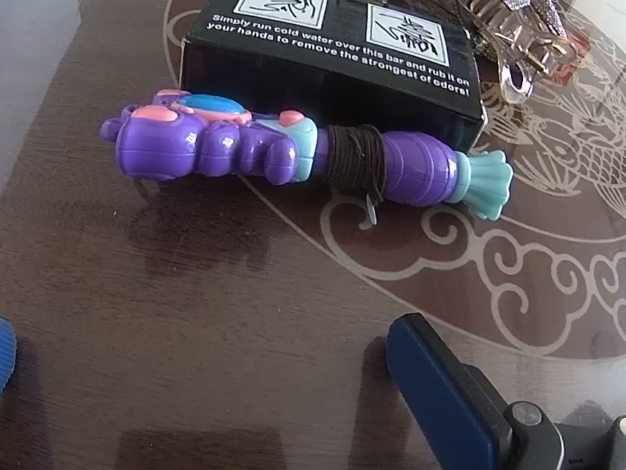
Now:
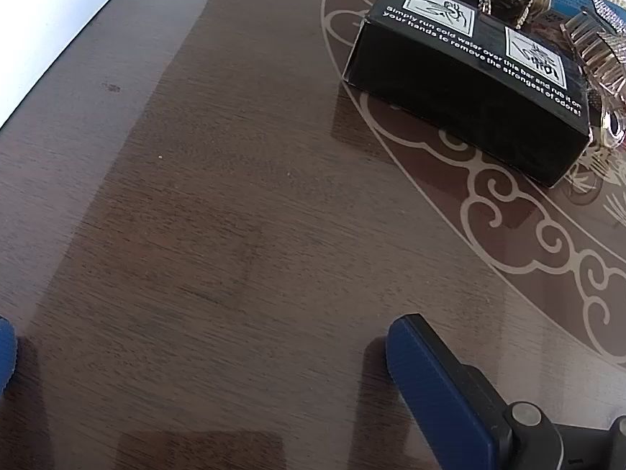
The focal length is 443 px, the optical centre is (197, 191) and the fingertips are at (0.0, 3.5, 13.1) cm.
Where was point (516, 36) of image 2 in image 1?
[381, 13]
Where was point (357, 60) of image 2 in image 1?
[186, 75]
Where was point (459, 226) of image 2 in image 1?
[319, 237]
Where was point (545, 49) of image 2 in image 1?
[421, 19]
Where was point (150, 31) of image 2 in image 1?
out of view
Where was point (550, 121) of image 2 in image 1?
[426, 107]
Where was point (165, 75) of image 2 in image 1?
[1, 126]
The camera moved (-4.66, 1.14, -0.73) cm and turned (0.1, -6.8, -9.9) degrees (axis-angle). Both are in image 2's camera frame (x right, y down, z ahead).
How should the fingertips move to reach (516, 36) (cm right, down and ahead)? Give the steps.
In image 1: (381, 13)
Lens distortion: too large to triangulate
Depth ≈ 16.6 cm
Right of the camera ≈ 15.6 cm
Down from the camera ≈ -7.6 cm
Offset = (right, down, depth) − fingertips = (15.6, -7.6, 16.6) − (0.0, 3.5, 13.1) = (15.6, -11.1, 3.5) cm
Is that point where the fingertips would close? no
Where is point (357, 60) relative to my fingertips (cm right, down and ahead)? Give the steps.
In image 1: (186, 75)
Lens distortion: too large to triangulate
Depth ≈ 18.5 cm
Right of the camera ≈ 7.2 cm
Down from the camera ≈ -6.0 cm
Offset = (right, down, depth) − fingertips = (7.2, -6.0, 18.5) − (0.0, 3.5, 13.1) = (7.2, -9.5, 5.4) cm
Is that point where the fingertips would close? no
